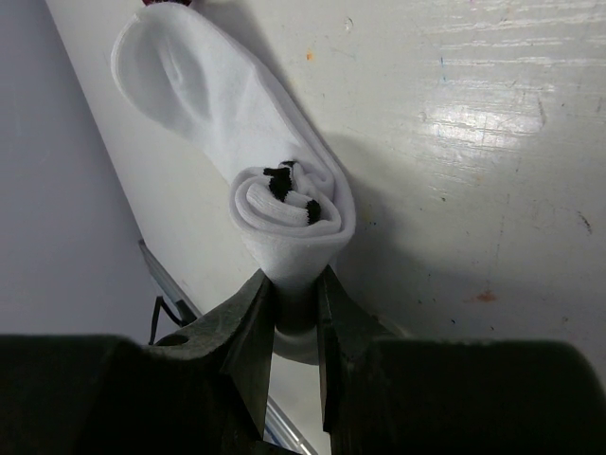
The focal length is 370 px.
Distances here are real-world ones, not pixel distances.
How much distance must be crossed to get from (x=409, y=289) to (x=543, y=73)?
3.10 inches

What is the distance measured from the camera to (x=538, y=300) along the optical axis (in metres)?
0.09

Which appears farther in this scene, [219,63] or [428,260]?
[219,63]

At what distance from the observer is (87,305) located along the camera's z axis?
0.67m

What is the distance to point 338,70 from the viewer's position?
0.11 meters

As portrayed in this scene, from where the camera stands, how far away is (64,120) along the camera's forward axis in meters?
0.56

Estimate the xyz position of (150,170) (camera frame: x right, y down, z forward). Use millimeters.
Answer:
(-166, -57, 383)

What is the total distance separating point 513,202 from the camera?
8.7cm

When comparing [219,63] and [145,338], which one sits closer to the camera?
[219,63]

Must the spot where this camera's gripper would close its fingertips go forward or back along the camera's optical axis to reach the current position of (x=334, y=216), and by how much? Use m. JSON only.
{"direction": "back", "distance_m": 0.027}

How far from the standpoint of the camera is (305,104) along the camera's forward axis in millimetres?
134

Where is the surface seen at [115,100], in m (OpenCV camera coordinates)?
(-0.202, -0.129, 0.382)

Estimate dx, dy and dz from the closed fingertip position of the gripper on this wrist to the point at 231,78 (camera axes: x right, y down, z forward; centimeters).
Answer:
(-2.7, -7.8, 0.1)

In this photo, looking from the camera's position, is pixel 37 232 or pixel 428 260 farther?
pixel 37 232

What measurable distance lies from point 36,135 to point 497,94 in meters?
0.65

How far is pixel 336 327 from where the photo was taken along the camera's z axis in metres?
0.08

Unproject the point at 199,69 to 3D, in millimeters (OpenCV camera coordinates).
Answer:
(-48, -67, 160)

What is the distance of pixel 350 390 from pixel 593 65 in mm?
71

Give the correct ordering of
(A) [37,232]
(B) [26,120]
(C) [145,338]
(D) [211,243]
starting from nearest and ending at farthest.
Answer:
(D) [211,243]
(B) [26,120]
(A) [37,232]
(C) [145,338]

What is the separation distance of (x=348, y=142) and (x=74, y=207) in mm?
623

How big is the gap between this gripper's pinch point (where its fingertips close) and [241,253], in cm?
11.7

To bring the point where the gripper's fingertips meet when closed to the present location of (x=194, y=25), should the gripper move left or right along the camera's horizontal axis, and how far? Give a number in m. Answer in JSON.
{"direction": "left", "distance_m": 0.041}

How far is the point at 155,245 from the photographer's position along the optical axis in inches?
22.39

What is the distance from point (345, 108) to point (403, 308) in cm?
7.4

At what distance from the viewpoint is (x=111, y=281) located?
0.68 meters

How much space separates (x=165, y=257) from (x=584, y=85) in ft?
1.77

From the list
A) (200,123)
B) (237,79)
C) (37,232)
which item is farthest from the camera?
(37,232)
